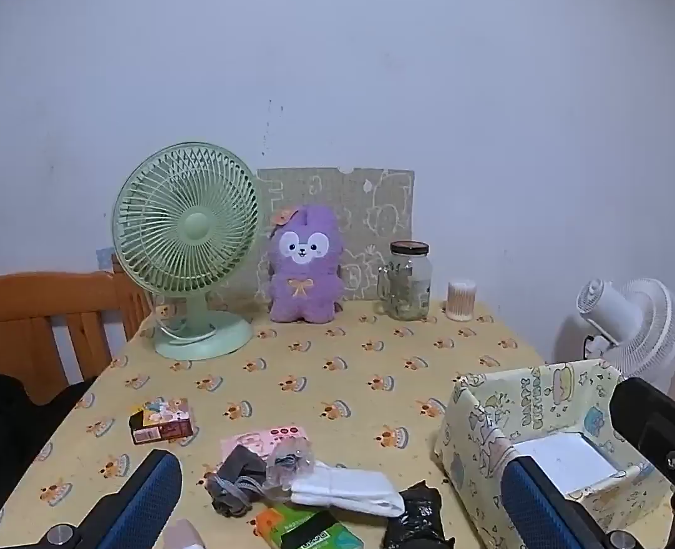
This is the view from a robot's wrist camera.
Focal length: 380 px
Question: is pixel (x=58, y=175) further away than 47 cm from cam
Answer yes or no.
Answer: Yes

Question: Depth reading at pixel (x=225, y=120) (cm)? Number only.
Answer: 71.9

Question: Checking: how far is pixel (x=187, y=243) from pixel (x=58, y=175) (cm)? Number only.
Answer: 52.0

